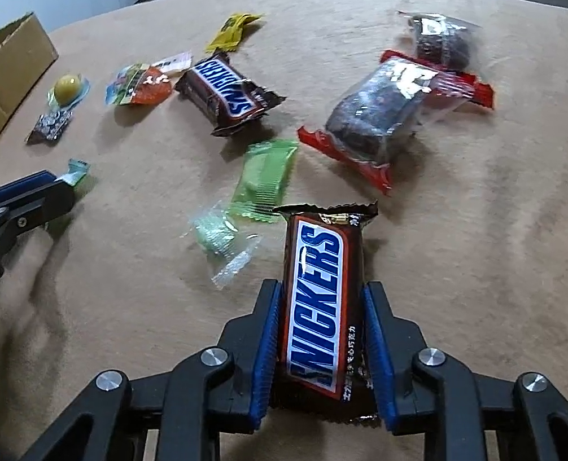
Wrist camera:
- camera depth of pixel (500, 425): 61 mm
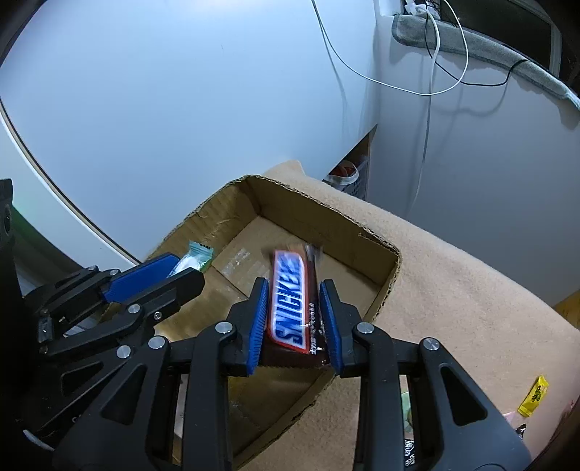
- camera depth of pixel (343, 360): 65 mm
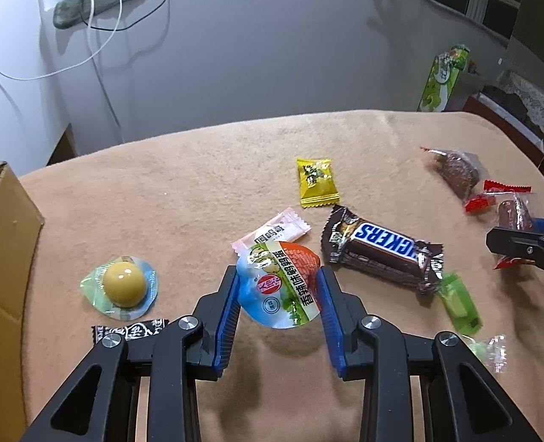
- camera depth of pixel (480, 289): 139 mm
